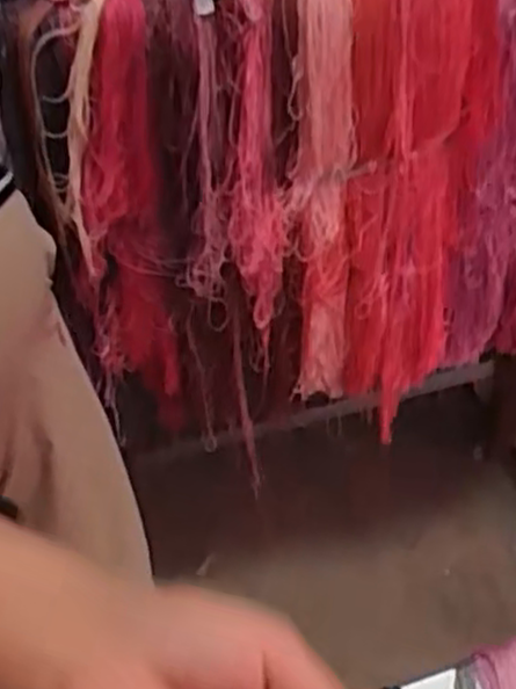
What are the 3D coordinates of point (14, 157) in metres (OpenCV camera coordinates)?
(-0.251, -0.192, 0.914)

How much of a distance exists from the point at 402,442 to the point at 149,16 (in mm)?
1104

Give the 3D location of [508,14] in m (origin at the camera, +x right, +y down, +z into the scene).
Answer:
(0.276, -0.361, 0.989)

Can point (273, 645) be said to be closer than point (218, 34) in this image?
Yes

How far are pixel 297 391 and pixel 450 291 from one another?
0.241 metres

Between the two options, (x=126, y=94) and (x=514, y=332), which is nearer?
(x=126, y=94)

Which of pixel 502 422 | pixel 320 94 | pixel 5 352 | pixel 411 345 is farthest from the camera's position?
pixel 502 422

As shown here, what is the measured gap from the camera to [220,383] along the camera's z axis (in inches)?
46.25

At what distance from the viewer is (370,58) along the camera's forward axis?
3.050ft

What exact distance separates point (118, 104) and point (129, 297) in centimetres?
24.3

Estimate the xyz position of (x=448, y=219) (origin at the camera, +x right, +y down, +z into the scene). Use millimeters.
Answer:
(234, -152, 1082)

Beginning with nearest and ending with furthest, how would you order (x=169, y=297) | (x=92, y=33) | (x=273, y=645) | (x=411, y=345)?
(x=273, y=645) → (x=92, y=33) → (x=169, y=297) → (x=411, y=345)

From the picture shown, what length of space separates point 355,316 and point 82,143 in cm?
41.4

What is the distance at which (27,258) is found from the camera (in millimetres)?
711

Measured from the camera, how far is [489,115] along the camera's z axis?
3.244 feet

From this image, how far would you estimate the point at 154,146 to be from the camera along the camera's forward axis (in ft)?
3.057

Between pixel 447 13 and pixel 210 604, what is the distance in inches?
30.61

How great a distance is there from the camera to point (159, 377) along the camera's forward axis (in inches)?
44.06

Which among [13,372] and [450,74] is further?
[450,74]

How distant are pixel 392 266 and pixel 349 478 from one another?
2.402 feet

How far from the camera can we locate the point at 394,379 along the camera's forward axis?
3.959 ft

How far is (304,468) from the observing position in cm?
175.2

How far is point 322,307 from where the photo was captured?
3.619ft
